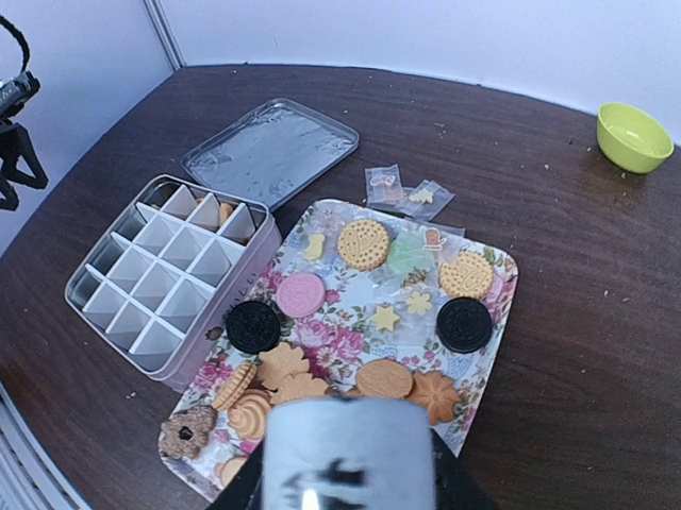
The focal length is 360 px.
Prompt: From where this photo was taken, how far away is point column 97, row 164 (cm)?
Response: about 53.4 cm

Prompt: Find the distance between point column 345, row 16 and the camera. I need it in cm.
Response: about 51.9 cm

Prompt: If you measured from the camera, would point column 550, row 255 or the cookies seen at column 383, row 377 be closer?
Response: the cookies seen at column 383, row 377

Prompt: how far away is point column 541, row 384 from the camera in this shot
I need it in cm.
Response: about 24.7 cm

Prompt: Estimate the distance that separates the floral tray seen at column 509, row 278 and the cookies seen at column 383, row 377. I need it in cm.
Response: about 13.7 cm

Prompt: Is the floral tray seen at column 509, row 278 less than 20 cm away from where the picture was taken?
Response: nope

